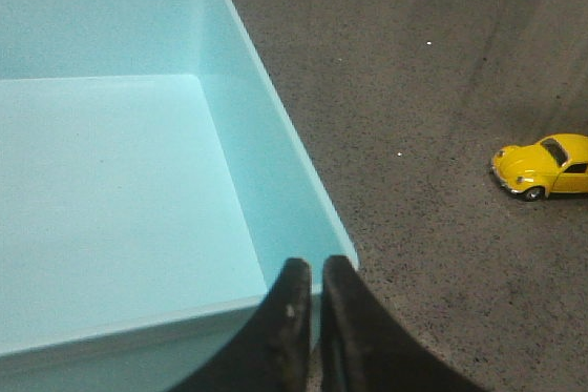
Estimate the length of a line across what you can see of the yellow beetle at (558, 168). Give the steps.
True span ≈ 4.8 cm
Opposite edges: (557, 135), (559, 191)
Span in pixels = sqrt((559 - 557)^2 + (191 - 135)^2) = 56 px
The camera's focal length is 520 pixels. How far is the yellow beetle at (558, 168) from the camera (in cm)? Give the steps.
Depth = focal length * true span / span in pixels = 520 * 4.8 / 56 = 44.6 cm
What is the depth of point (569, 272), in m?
0.369
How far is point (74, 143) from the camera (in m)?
0.376
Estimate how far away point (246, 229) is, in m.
0.340
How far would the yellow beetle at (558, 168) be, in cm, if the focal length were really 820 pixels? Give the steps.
Depth = focal length * true span / span in pixels = 820 * 4.8 / 56 = 70.3 cm
